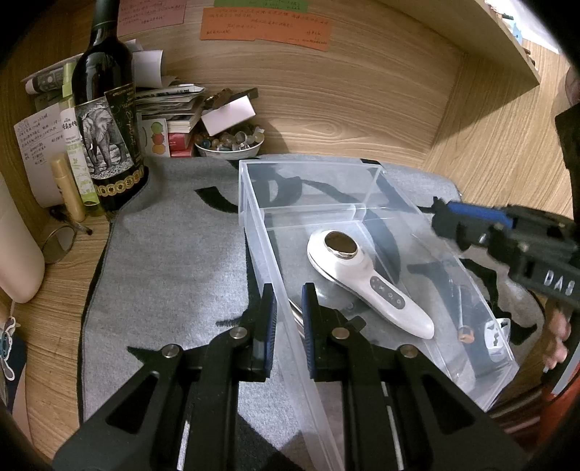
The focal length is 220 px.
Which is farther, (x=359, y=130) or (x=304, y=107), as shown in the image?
(x=359, y=130)

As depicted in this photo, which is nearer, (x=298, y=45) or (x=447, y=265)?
(x=447, y=265)

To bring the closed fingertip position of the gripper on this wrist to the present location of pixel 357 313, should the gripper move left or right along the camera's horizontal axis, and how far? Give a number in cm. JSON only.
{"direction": "right", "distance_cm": 6.1}

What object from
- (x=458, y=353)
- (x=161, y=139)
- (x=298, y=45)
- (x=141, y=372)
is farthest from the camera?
(x=298, y=45)

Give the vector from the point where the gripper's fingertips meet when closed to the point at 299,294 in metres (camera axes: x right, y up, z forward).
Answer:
(0.009, -0.018, 0.060)

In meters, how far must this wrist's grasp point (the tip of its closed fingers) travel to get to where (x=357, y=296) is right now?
0.086

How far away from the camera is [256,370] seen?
0.212ft

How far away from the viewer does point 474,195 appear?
1.113 feet

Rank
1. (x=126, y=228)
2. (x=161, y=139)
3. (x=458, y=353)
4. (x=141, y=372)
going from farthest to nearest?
(x=161, y=139) > (x=126, y=228) > (x=458, y=353) > (x=141, y=372)

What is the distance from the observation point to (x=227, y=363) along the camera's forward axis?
62mm

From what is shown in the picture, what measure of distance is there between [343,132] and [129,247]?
1.337ft

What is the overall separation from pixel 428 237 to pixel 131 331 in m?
0.273

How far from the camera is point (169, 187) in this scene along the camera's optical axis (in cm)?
25.1

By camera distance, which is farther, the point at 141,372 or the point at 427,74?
the point at 427,74

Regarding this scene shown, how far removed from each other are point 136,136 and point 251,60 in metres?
0.221

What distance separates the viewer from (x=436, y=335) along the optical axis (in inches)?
6.78

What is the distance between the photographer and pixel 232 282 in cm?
18.9

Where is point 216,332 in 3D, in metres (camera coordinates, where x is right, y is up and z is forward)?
(-0.057, -0.075, 0.154)

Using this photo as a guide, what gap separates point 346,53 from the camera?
282 millimetres

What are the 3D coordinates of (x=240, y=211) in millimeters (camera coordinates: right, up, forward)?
(-51, 24, 222)

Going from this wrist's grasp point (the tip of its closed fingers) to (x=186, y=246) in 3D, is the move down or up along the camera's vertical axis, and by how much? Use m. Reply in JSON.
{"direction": "up", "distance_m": 0.023}

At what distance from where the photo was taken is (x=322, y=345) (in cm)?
7.5

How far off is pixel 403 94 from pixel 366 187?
290mm

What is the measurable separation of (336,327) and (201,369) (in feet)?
0.179

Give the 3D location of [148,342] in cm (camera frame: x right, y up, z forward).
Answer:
(-11.1, -8.5, 13.3)

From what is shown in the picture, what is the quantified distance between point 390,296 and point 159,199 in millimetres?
271

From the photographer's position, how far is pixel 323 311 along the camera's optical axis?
95 millimetres
